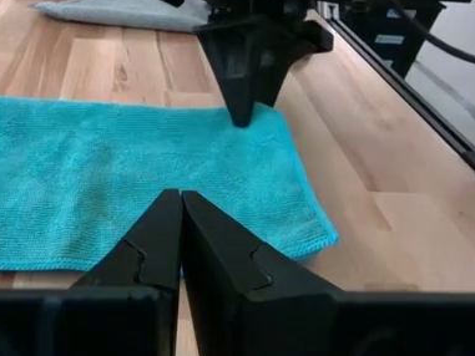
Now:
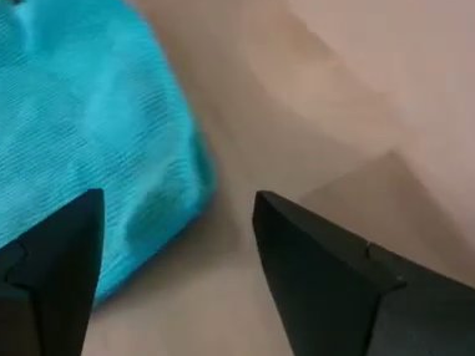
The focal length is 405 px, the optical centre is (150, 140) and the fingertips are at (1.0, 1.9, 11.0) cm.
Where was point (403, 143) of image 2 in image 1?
[419, 283]
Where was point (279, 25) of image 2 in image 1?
[366, 204]
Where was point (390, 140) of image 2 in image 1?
[414, 278]
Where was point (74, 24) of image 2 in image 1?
[257, 141]
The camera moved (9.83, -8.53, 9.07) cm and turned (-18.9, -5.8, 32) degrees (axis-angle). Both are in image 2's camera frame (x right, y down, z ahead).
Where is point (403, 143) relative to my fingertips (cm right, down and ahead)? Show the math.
In image 1: (419, 283)
Lens distortion: small
Corrected for the turn = (419, 283) rotated by (18.9, 5.8, -32) degrees = (483, -30)
Parallax in y = -30 − 143 = -173 px
Pixels from centre = -30 − 140 = -170 px
Depth = (focal length × move down − pixels from centre × move ahead) / parallax = (405 × (-8.53) − (-170) × 9.07) / (-173) = (-3454.65 − (-1541.9)) / (-173) = -1912.75 / (-173) = 11.1 cm
Right of the camera = (x − centre x) × depth / focal length = (403 − 150) × 11.1 / 405 = 6.9 cm
Down from the camera = (y − centre y) × depth / focal length = (143 − 140) × 11.1 / 405 = 0.1 cm
From the fingertips = (right, down, depth) − fingertips = (6.9, 0.1, 11.1) − (1.0, 1.9, 11.0) = (5.9, -1.8, 0.1) cm
Would the fingertips close on that exact spot? no
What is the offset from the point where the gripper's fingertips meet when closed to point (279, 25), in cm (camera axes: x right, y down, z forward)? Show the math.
In image 1: (366, 204)
Lens distortion: small
Corrected for the turn = (366, 204) rotated by (18.9, 5.8, -32) degrees = (396, -77)
Parallax in x = 396 − 279 = 117 px
Pixels from centre = 396 − 150 = 246 px
Depth = (focal length × move right − pixels from centre × move ahead) / parallax = (405 × 9.83 − 246 × 9.07) / 117 = (3981.15 − 2231.22) / 117 = 1749.93 / 117 = 15.0 cm
Right of the camera = (x − centre x) × depth / focal length = (279 − 150) × 15.0 / 405 = 4.8 cm
Down from the camera = (y − centre y) × depth / focal length = (25 − 140) × 15.0 / 405 = -4.3 cm
From the fingertips = (right, down, depth) − fingertips = (4.8, -4.3, 15.0) − (1.0, 1.9, 11.0) = (3.8, -6.2, 4.0) cm
Would the fingertips close on that exact spot? no
